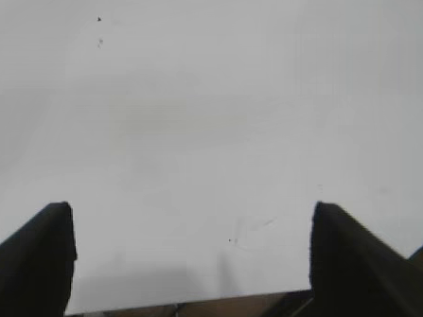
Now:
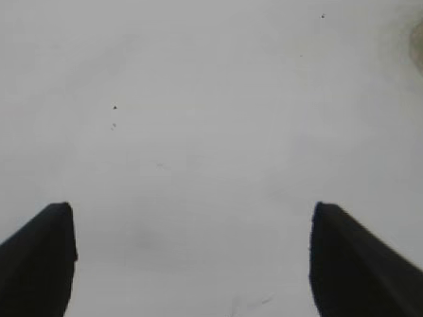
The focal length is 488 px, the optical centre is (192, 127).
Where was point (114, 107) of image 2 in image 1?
[99, 19]
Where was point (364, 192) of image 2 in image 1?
[370, 105]
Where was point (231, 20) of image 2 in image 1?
out of view
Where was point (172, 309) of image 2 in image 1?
[178, 234]
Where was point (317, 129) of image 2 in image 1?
[322, 34]
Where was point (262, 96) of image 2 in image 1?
out of view
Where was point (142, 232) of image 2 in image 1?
[142, 158]
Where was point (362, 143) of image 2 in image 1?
[371, 49]
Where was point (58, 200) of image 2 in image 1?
[52, 128]
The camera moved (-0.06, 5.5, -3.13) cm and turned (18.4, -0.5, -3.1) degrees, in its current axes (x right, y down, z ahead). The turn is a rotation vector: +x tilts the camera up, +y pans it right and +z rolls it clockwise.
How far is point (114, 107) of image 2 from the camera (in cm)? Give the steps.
In image 1: (99, 19)
Lens distortion: small
Corrected for the turn = (99, 19) rotated by (-18.4, 0.5, 3.1) degrees = (107, 173)
Disparity in y = 173 − 107 = 66 px
Pixels from centre = 173 − 127 = 46 px
Depth = (focal length × move down − pixels from centre × move ahead) ÷ disparity = (488 × 5.5 − 46 × (-3.13)) ÷ 66 = (2684 − (-143.98)) ÷ 66 = 2827.98 ÷ 66 = 42.8 cm
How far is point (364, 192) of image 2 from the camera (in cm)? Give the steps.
In image 1: (370, 105)
Lens distortion: small
Corrected for the turn = (370, 105) rotated by (-18.4, 0.5, 3.1) degrees = (379, 276)
Disparity in y = 276 − 192 = 84 px
Pixels from centre = 276 − 127 = 149 px
Depth = (focal length × move down − pixels from centre × move ahead) ÷ disparity = (488 × 5.5 − 149 × (-3.13)) ÷ 84 = (2684 − (-466.37)) ÷ 84 = 3150.37 ÷ 84 = 37.5 cm
